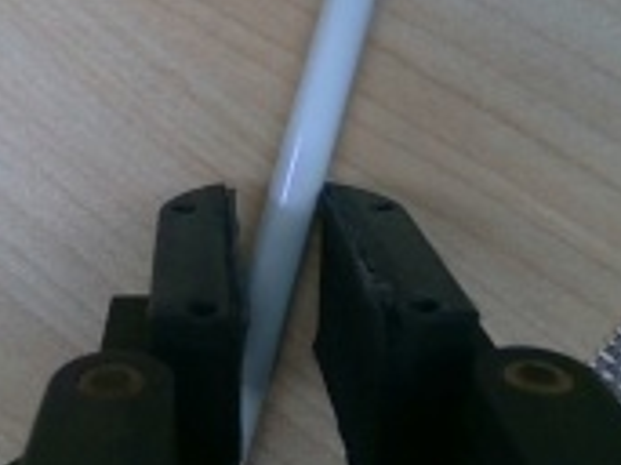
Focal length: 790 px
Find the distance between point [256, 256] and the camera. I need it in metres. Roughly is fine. 0.10 m or so.
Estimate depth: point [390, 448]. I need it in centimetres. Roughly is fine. Depth: 7 cm.
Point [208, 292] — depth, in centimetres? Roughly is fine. Close to 7 cm.
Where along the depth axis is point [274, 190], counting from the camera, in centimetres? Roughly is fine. That's 11 cm.
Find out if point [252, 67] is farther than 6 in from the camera No.
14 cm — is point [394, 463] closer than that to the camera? Yes.
